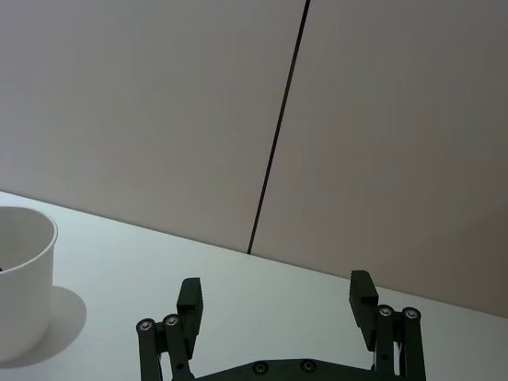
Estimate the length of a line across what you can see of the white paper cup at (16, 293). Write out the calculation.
Physical span ~ 12.9 cm
Edge pixels: (16, 207), (16, 357)
Apparent span = 357 - 207 = 150 px
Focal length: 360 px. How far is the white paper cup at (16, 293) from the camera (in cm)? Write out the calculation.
Depth = focal length * physical span / apparent span = 360 * 12.9 / 150 = 31.0 cm
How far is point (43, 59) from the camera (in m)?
0.412
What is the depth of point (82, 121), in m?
0.443
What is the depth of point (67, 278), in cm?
40.4
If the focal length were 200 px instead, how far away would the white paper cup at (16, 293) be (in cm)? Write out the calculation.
Depth = focal length * physical span / apparent span = 200 * 12.9 / 150 = 17.2 cm
